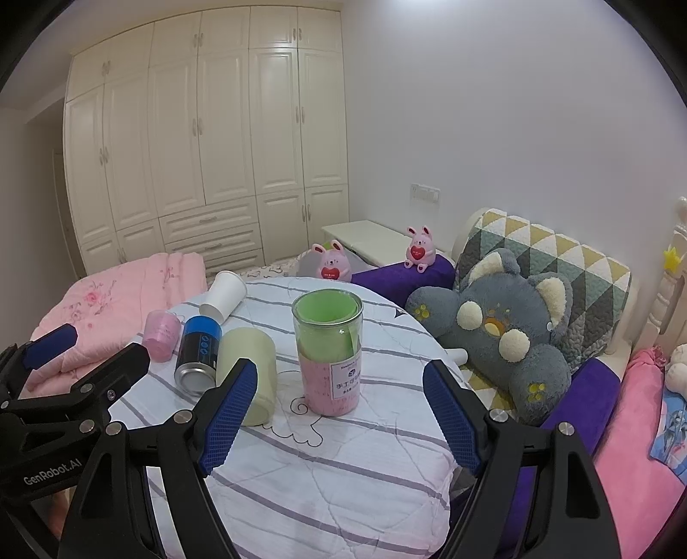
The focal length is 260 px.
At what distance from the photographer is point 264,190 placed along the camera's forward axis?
74.58 inches

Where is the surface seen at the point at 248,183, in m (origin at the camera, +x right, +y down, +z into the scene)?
(-0.688, -0.846, 1.818)

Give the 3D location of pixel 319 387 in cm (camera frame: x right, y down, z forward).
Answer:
(-1.9, 9.5, 26.2)

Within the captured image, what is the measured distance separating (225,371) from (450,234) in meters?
1.31

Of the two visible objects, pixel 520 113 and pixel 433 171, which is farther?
pixel 433 171

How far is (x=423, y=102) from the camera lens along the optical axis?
1121 mm

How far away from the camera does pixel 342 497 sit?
193 mm

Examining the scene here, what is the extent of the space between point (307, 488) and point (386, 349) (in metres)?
0.23

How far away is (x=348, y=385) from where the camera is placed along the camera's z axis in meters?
0.26

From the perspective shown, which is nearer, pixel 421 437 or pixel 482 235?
pixel 421 437

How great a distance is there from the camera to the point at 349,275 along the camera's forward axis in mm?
828

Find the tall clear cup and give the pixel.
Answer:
[328,352]

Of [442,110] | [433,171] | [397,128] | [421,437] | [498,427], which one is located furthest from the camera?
[397,128]

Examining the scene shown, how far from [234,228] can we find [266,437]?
1.94 m

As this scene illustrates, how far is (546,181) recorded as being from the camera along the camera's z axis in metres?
0.70

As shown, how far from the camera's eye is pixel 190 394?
296mm

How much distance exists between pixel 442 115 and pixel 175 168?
70.21 inches

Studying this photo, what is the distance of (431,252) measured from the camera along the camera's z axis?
3.046 ft
